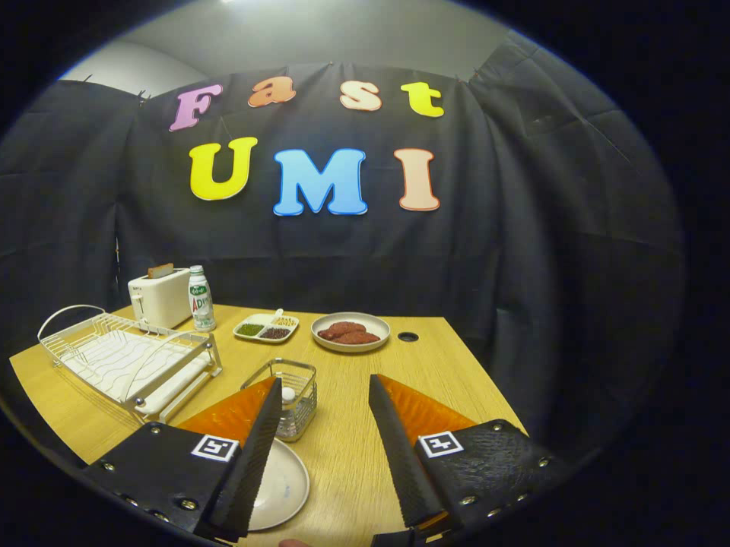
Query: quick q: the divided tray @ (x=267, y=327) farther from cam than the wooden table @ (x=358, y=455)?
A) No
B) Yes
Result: B
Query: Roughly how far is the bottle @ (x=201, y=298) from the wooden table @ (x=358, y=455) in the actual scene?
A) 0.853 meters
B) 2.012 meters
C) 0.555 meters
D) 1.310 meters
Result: C
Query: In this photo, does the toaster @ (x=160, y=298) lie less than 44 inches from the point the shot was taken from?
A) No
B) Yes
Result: B
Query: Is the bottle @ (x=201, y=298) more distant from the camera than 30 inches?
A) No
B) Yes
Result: A
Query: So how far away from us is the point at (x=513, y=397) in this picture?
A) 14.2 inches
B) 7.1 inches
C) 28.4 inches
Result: C
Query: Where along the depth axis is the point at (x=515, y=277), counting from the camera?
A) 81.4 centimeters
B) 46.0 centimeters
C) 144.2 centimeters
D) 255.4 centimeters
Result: A
